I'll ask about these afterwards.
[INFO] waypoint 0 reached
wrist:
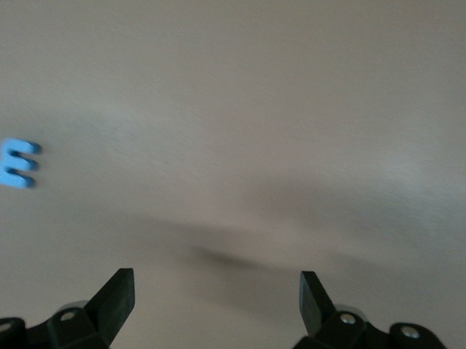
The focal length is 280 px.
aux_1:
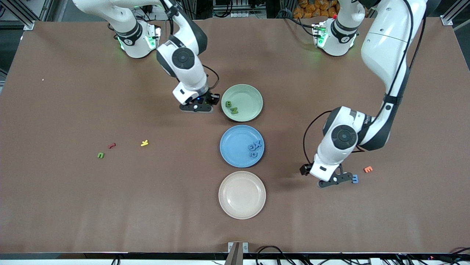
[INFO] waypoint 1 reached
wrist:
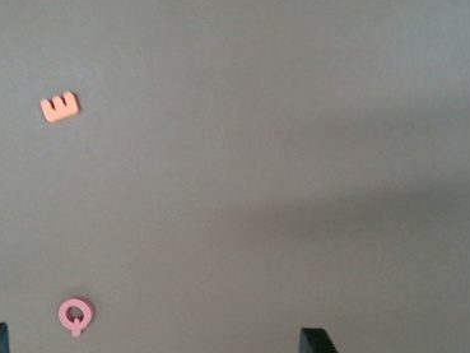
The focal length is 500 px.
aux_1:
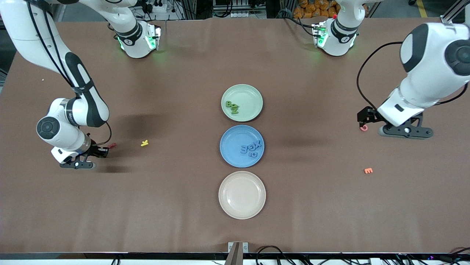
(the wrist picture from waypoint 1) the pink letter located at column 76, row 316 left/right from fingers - left by 10 centimetres
